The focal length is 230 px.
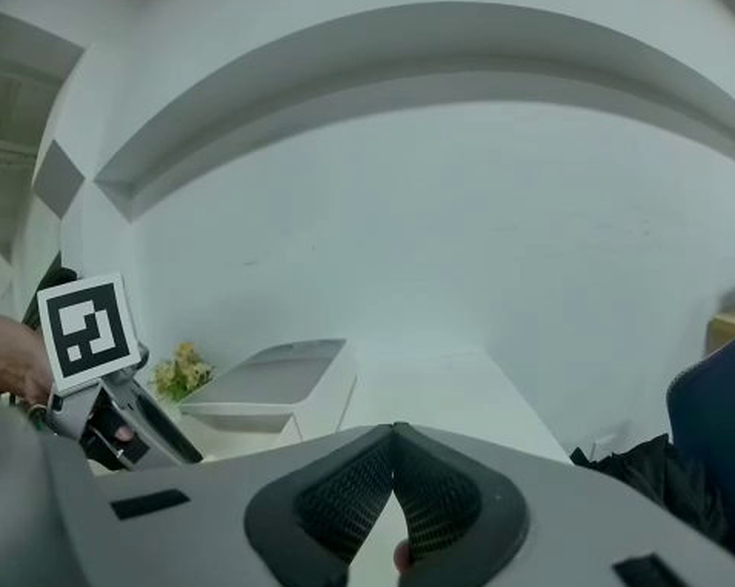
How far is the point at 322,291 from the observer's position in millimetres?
523

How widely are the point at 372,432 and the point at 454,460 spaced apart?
0.040 metres

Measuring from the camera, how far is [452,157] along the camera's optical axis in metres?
0.433

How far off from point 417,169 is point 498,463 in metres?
0.508

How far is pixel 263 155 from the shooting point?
518 millimetres

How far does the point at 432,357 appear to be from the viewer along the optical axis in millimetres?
483

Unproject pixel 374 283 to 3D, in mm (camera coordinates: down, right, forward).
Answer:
(-22, 14, 496)

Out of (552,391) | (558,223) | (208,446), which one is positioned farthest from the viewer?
(552,391)

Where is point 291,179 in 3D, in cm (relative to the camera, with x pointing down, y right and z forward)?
(-26.6, -17.9, 51.0)

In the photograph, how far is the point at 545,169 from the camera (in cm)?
39.1

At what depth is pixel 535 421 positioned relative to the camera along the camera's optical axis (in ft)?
0.699

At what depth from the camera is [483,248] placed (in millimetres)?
440

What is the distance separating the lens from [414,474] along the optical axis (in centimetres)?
7.8

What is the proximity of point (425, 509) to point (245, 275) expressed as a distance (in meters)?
0.608

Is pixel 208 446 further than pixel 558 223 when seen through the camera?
No

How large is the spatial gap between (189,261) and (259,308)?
0.280 m

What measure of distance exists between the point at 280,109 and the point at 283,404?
65.3 centimetres

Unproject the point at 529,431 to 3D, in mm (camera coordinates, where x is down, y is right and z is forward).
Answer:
(157, 184, 201)

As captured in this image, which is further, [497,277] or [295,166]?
[295,166]

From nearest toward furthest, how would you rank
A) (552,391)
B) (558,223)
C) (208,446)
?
(208,446)
(558,223)
(552,391)

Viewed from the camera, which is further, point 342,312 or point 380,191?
point 342,312

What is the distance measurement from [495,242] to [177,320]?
911 millimetres

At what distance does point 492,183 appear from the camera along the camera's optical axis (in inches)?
16.60
